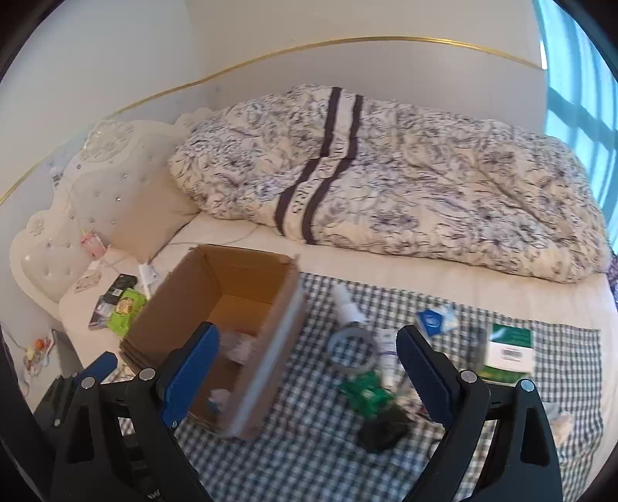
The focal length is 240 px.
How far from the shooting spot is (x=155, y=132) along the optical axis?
3.336 feet

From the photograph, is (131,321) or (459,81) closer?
(131,321)

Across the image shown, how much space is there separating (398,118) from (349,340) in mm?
806

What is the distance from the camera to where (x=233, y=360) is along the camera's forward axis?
0.362 m

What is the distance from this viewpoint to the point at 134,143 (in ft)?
3.022

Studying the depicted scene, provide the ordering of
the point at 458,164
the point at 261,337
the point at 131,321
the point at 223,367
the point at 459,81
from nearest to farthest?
the point at 261,337 → the point at 223,367 → the point at 131,321 → the point at 458,164 → the point at 459,81

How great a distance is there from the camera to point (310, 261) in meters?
0.583

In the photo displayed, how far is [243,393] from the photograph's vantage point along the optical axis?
23.5cm

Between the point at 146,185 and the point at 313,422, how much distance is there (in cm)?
120.1

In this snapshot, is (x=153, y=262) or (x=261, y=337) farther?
(x=153, y=262)

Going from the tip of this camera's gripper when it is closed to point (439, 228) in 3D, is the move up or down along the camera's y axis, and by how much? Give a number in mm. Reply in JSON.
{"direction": "up", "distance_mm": 105}

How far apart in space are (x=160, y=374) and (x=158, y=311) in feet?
1.188

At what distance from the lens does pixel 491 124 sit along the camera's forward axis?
53.6cm

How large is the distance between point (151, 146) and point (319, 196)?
1079 millimetres

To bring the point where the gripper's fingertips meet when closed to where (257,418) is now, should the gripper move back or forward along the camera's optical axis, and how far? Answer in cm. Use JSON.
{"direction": "forward", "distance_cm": 13.9}

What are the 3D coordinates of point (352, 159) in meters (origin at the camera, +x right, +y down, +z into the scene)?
(0.142, -0.326, 0.725)

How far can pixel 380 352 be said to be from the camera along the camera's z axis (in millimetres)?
367

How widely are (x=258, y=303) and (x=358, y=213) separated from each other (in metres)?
0.316

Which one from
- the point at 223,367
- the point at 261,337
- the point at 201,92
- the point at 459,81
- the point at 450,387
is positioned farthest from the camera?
the point at 201,92

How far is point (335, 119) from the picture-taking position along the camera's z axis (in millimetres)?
735

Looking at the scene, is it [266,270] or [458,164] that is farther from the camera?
[458,164]

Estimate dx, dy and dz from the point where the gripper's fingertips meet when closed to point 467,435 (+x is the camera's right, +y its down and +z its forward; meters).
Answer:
(0.042, 0.011, -0.089)

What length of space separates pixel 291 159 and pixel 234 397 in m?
0.749

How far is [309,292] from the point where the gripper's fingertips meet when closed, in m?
0.373

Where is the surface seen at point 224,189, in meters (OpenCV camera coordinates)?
(-0.296, -0.243, 0.774)

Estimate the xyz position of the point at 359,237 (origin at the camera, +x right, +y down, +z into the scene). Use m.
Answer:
(0.116, -0.050, 0.547)

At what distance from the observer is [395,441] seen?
9.43 inches
